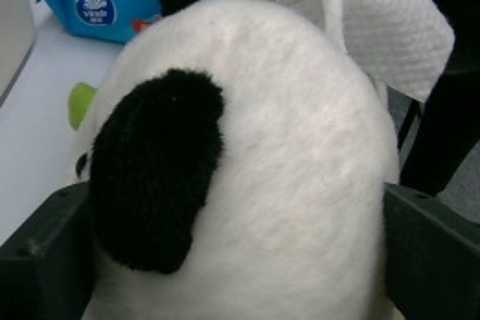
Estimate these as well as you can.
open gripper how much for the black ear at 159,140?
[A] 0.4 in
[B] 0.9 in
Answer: B
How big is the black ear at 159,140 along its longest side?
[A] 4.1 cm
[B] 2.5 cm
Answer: A
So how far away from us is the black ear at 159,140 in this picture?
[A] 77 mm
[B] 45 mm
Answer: A
